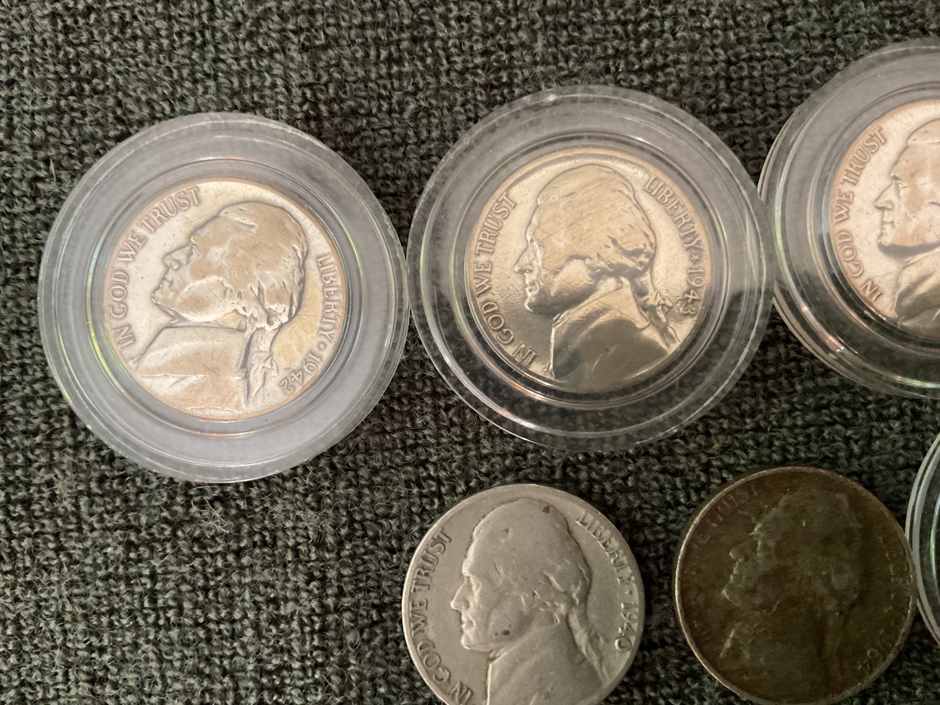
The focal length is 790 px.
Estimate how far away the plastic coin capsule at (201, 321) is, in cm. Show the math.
Endpoints: (37, 297), (408, 297)
Actual size ≈ 3.3 cm
Size in the image = 408 − 37 = 371 px
Depth = focal length × actual size / size in the image = 790 × 3.3 / 371 = 7.0 cm
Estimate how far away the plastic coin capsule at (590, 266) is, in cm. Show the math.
Endpoints: (408, 266), (774, 266)
Actual size ≈ 3.3 cm
Size in the image = 774 − 408 = 366 px
Depth = focal length × actual size / size in the image = 790 × 3.3 / 366 = 7.1 cm
